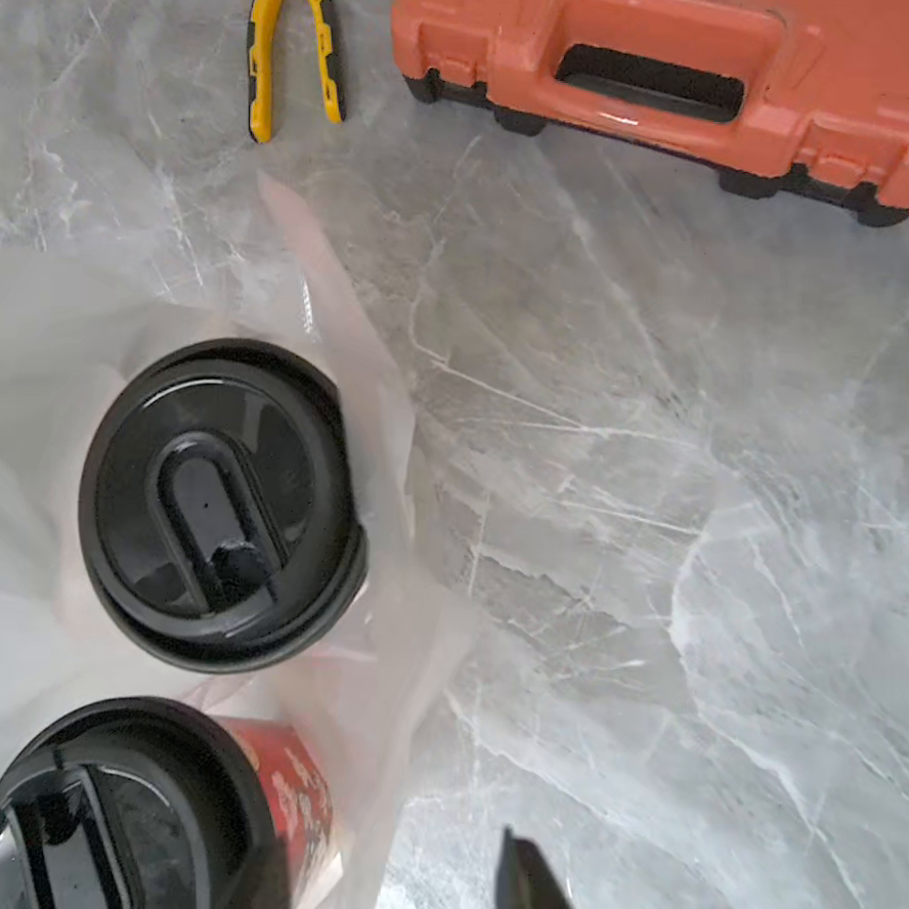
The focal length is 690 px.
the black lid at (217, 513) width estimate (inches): 3.2
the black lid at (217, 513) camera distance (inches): 7.6
